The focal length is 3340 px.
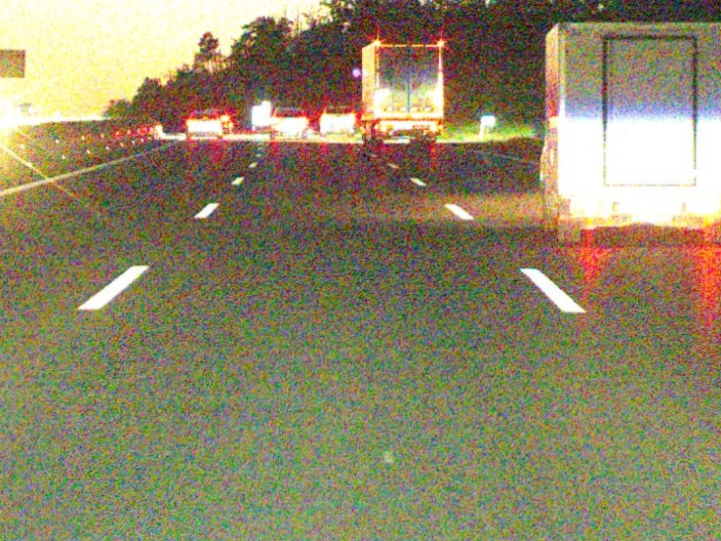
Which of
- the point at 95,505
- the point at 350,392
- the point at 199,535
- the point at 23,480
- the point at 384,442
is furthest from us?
the point at 350,392

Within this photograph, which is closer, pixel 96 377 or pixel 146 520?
pixel 146 520

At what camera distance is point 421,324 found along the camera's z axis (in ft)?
74.0

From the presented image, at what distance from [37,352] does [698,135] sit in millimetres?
14888

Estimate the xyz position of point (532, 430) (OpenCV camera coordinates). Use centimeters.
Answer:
(80, 73, 1547)

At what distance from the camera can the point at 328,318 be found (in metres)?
23.3

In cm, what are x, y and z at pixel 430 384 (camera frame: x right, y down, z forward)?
(38, 60, 1783)

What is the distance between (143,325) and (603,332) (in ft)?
10.0

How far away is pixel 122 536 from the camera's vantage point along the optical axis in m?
11.7

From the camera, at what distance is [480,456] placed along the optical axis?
46.7 feet

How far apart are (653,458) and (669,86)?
19.9 metres

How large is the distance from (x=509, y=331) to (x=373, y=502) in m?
9.26

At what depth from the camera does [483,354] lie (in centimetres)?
2004

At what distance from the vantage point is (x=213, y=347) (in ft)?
66.3

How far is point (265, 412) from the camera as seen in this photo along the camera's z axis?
16379 millimetres

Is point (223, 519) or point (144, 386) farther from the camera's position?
point (144, 386)

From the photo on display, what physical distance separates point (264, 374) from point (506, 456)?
13.8ft

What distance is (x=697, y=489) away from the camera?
13.3 metres

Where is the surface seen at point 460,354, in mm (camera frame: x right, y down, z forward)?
(590, 499, 19879)

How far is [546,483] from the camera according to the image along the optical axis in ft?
45.2

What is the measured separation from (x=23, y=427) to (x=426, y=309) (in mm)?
8956

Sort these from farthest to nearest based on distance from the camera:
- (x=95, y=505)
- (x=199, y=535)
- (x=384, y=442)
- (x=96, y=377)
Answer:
(x=96, y=377), (x=384, y=442), (x=95, y=505), (x=199, y=535)

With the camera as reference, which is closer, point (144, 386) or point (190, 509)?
point (190, 509)
